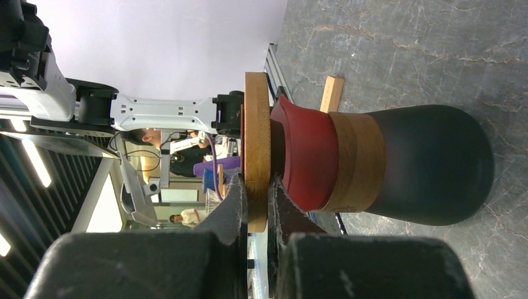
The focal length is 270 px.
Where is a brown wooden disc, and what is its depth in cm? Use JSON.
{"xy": [255, 119], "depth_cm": 12.6}
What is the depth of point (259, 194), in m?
0.111
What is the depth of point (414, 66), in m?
0.234
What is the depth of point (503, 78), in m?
0.164
